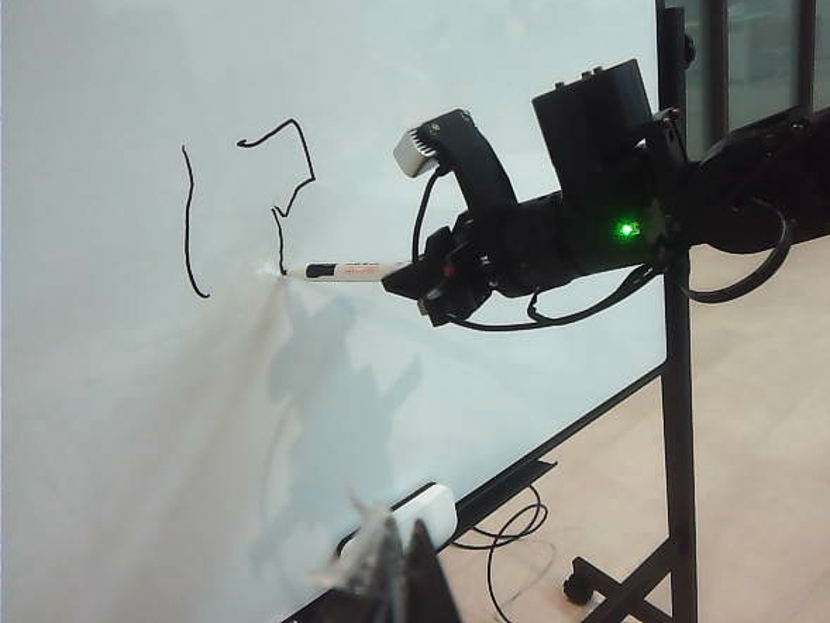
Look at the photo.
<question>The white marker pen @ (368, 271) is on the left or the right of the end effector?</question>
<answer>left</answer>
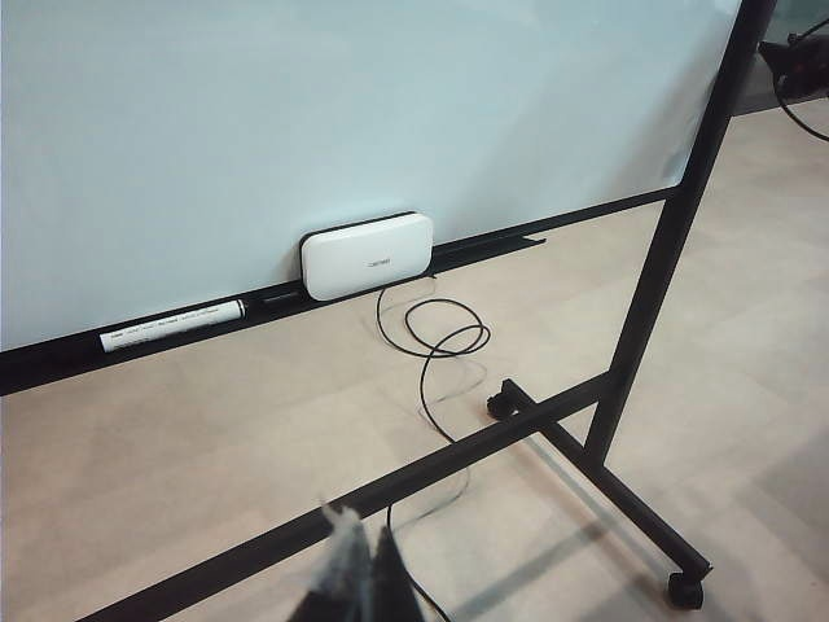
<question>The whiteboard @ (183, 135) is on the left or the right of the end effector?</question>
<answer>left</answer>
